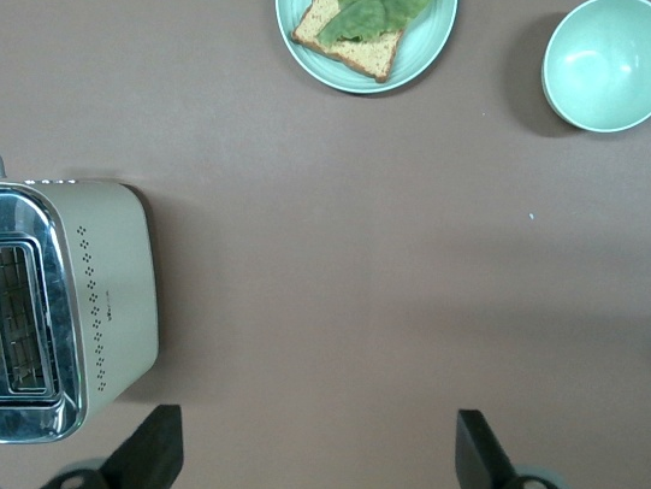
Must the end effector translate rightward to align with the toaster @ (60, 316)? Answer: No.
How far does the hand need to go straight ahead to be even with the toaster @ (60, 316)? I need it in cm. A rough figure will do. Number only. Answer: 26
